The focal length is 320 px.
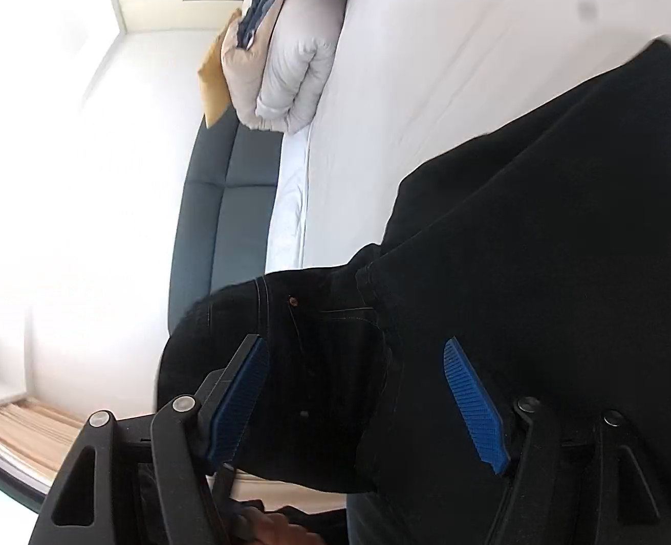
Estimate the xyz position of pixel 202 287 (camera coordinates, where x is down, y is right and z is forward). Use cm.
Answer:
(9.1, -75.6, 169.4)

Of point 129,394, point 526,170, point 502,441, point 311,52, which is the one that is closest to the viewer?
point 502,441

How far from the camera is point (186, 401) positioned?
77 mm

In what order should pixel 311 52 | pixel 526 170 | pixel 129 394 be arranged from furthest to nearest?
pixel 129 394
pixel 311 52
pixel 526 170

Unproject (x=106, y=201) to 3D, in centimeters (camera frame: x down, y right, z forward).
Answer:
(-45.7, -156.9, 171.3)

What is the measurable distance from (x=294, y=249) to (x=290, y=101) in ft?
2.090

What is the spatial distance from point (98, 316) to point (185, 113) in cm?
148.5

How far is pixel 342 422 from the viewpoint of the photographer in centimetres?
25.2

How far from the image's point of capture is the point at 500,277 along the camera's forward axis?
121 millimetres

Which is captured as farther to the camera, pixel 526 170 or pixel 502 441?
pixel 526 170

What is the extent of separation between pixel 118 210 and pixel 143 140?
1.645ft

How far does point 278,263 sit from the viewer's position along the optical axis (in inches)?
55.51

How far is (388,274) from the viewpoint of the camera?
8.01 inches

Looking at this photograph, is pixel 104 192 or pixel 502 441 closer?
pixel 502 441

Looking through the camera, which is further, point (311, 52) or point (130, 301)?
point (130, 301)

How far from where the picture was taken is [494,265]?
0.124 m

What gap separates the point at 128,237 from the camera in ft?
5.703

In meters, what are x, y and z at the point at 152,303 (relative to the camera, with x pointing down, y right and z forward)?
(0.198, -1.145, 1.749)

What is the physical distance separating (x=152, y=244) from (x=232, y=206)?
0.591 meters

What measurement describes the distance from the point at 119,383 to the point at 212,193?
1.407 metres

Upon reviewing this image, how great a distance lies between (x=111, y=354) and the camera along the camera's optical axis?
66.34 inches

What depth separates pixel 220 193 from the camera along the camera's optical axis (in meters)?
1.772

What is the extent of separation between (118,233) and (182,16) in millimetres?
1766
